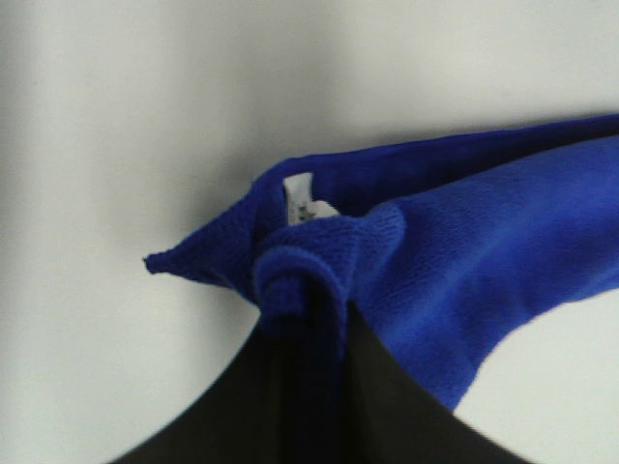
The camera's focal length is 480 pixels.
* **pixel (x=581, y=18) z-depth:** 25.1 cm
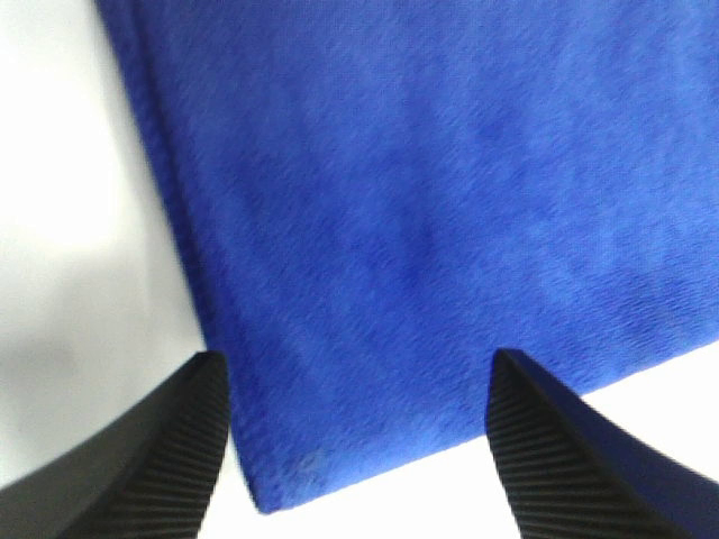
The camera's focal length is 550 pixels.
* **pixel (x=448, y=449) z-depth:** 17.8 cm
